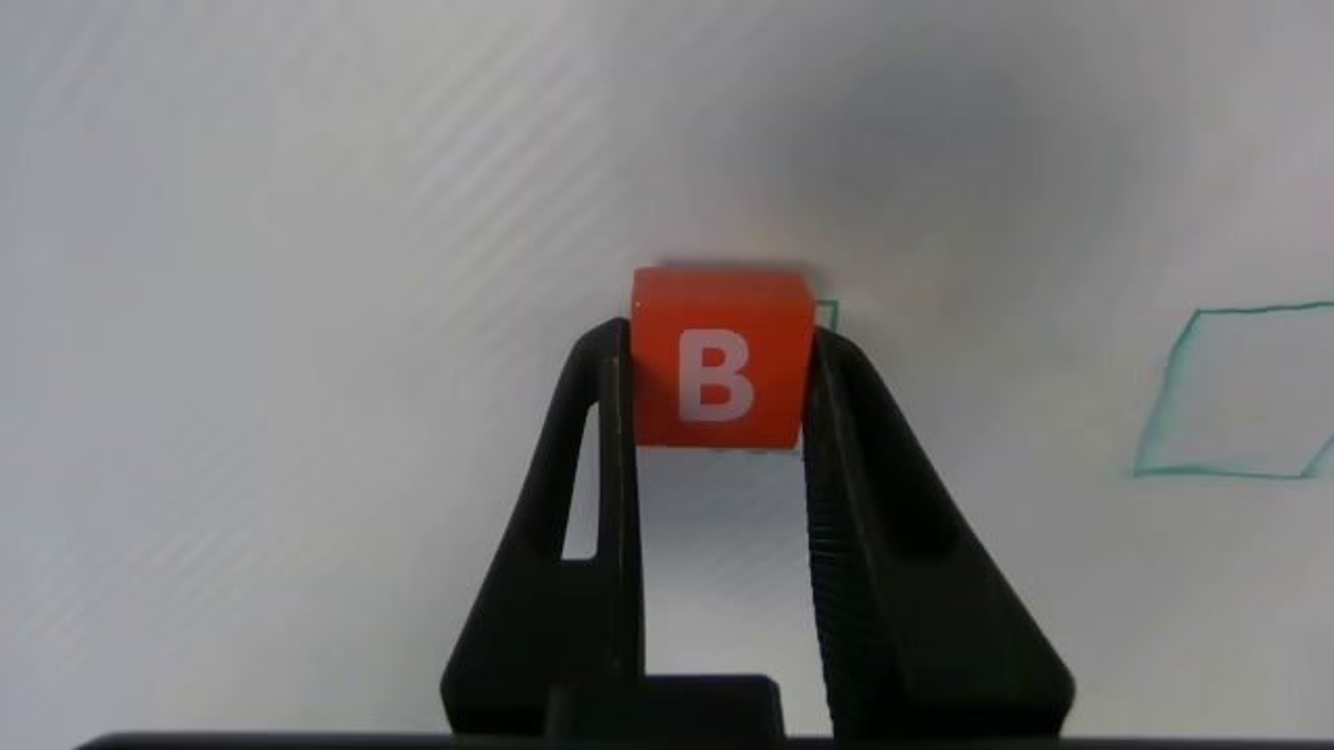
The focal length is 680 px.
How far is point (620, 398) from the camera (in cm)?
10.5
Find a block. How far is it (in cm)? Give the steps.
Position in the image: (720, 321)
Endpoints: (633, 356), (808, 360)
Span in pixels = sqrt((808 - 633)**2 + (360 - 356)**2) = 175 px
Real span ~ 3.0 cm
Distance from the camera = focal length * real span / span in pixels = 680 * 3.0 / 175 = 11.7 cm
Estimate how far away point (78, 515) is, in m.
0.165
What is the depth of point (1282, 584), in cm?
16.1
